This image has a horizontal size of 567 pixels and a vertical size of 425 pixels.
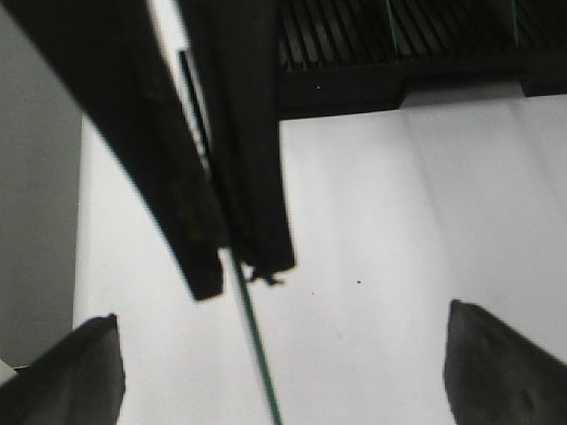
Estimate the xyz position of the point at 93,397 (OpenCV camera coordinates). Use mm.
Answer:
(-35, 34, 99)

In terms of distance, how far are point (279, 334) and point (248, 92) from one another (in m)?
0.207

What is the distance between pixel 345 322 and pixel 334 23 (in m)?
0.187

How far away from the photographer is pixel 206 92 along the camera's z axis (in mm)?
75

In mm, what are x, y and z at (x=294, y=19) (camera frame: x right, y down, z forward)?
(7, -124, 343)

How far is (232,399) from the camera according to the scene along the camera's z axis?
24.9 centimetres

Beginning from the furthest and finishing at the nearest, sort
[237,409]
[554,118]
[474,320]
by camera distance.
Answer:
[554,118] → [237,409] → [474,320]

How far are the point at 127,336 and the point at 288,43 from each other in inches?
7.65

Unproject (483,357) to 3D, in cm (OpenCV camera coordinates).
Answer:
(3.6, 2.6, 9.8)

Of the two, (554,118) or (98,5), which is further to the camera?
(554,118)

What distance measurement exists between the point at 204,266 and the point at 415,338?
0.688ft

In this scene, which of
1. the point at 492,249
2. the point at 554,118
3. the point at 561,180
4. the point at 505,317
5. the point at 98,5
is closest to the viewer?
the point at 98,5

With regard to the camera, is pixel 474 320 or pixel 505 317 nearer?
pixel 474 320

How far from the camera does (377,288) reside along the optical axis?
28.2 cm

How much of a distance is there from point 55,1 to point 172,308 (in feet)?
0.722

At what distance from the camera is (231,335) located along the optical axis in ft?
0.869

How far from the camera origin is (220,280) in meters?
0.084

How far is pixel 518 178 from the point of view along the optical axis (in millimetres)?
325

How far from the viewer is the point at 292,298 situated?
27.7 cm

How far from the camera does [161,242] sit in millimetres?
289

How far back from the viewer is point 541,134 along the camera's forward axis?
0.343 meters

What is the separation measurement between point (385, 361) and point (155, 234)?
0.136 meters

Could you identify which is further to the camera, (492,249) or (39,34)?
(492,249)
